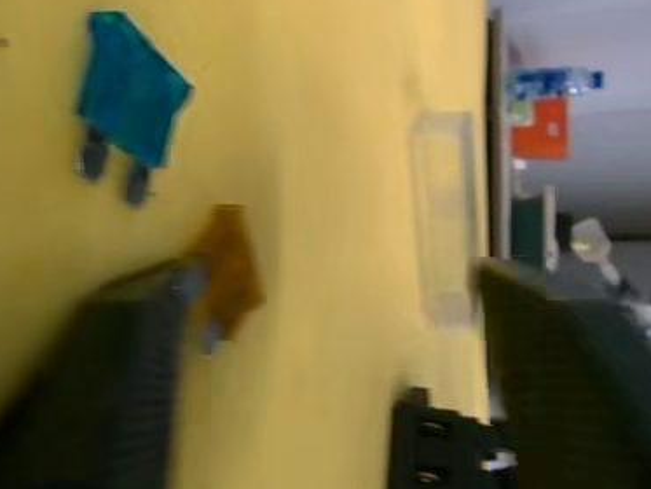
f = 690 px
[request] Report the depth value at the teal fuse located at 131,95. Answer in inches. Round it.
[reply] roughly 4 inches
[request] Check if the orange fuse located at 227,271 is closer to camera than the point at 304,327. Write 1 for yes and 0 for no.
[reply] 1
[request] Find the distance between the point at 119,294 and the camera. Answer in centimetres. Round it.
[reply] roughly 7 centimetres
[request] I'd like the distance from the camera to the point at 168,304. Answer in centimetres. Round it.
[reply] roughly 7 centimetres
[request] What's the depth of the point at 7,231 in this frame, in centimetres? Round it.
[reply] roughly 7 centimetres
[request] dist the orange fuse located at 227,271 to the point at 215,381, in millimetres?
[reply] roughly 18 millimetres
